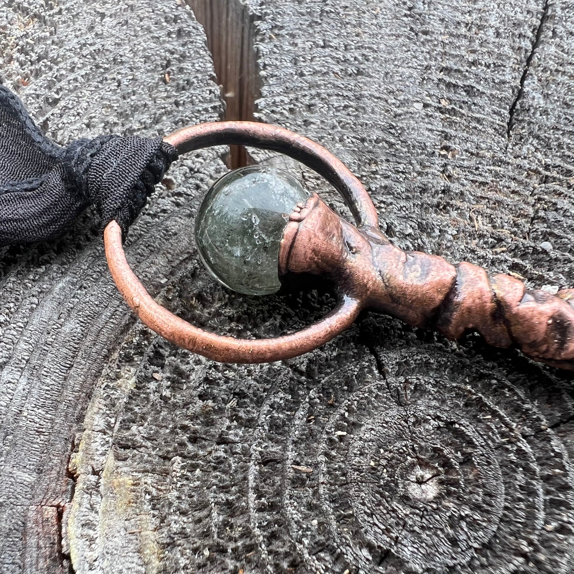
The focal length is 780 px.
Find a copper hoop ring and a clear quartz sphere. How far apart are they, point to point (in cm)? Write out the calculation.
Copper hoop ring: at (221, 342), depth ≈ 10.8 cm
Clear quartz sphere: at (247, 227), depth ≈ 11.7 cm
Offset across the image ≈ 1.7 cm
Depth offset = 11.7 - 10.8 = 0.9 cm
Straight-line distance = sqrt(offset across the image^2 + depth offset^2) = sqrt(1.7^2 + 0.9^2) = 1.9 cm
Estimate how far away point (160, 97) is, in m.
0.132
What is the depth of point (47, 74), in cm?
12.8
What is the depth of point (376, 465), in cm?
11.7
